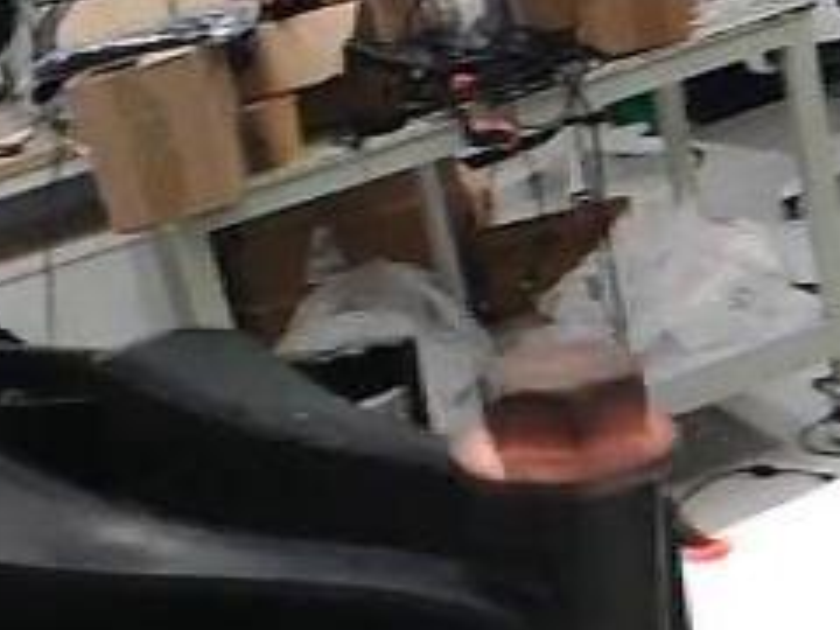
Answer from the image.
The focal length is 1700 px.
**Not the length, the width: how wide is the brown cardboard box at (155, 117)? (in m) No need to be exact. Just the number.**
0.2

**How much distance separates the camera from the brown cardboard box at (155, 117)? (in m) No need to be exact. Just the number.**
2.1

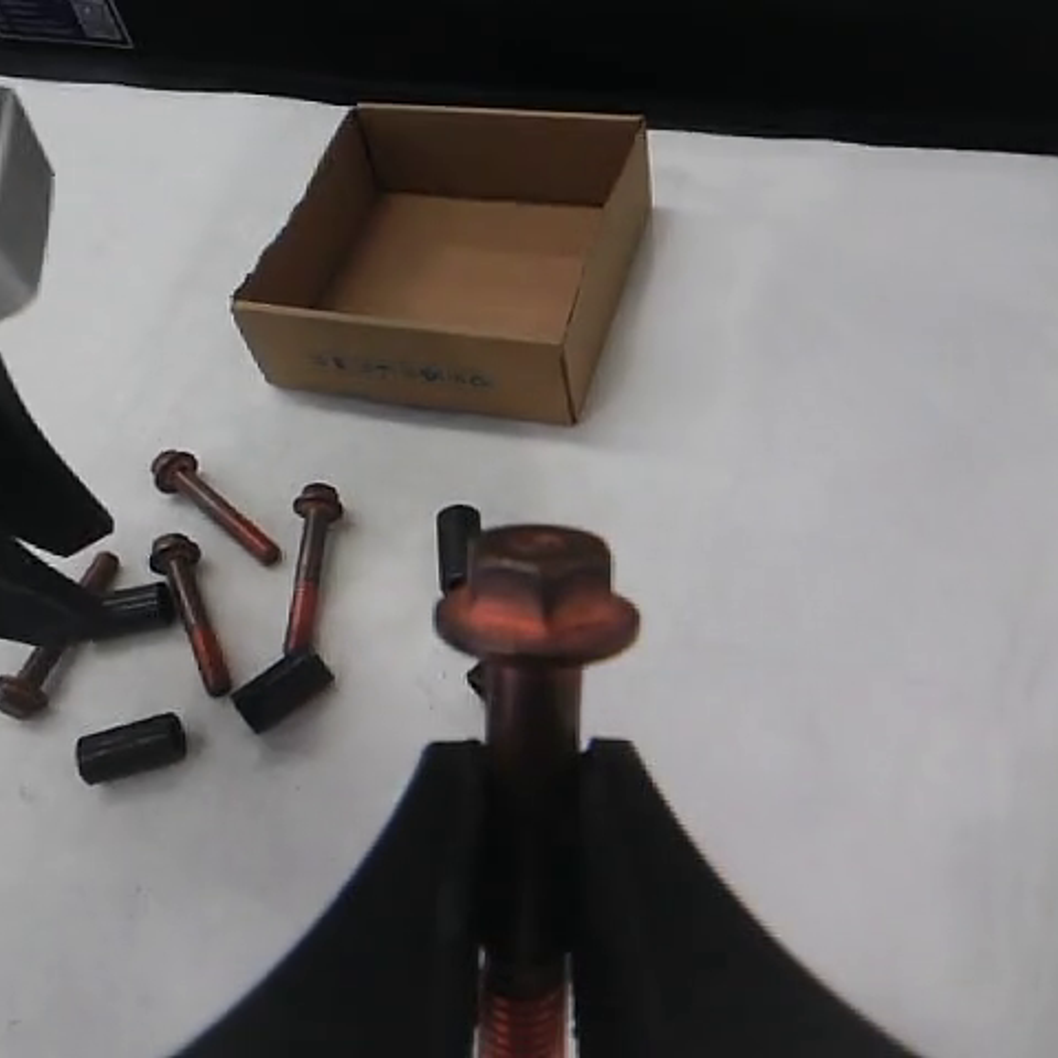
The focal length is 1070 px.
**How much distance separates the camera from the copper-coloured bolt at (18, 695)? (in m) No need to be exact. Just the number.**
0.4

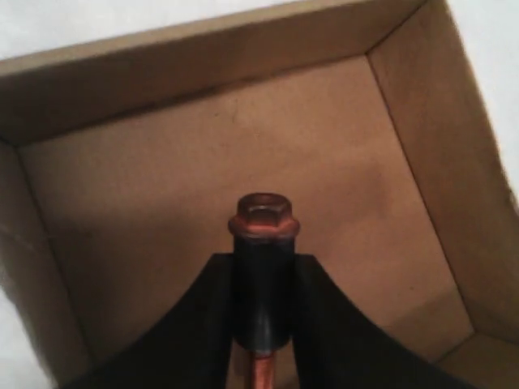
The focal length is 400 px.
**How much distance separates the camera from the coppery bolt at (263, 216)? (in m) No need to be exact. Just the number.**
0.1

